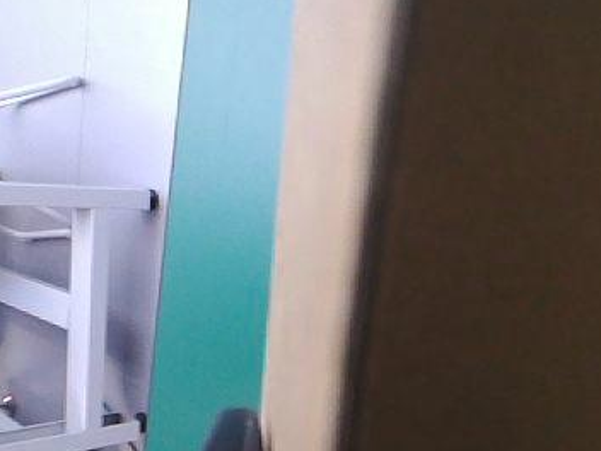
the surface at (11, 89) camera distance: 297 centimeters
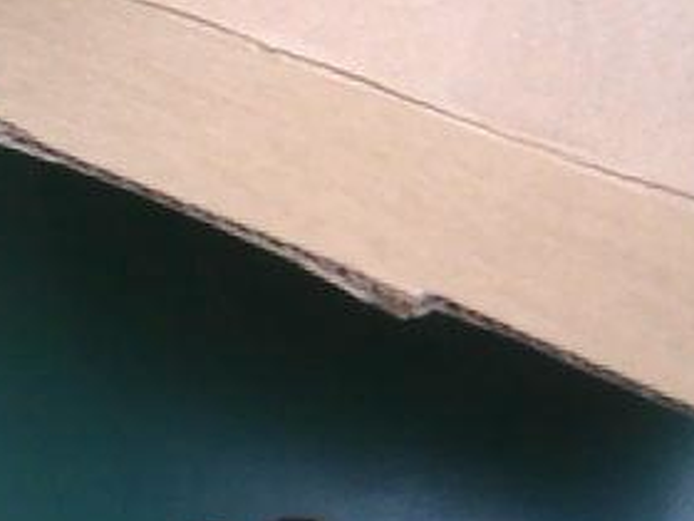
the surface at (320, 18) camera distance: 24 centimeters
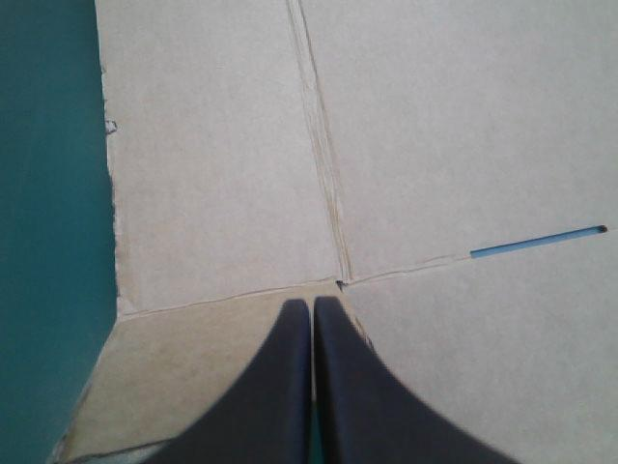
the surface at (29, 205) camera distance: 24 centimeters
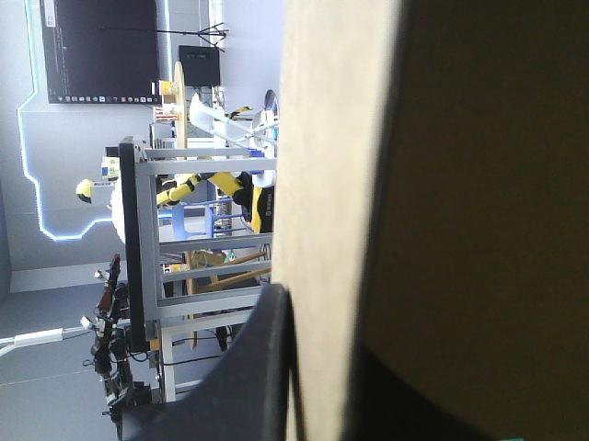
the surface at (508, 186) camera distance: 7 centimeters
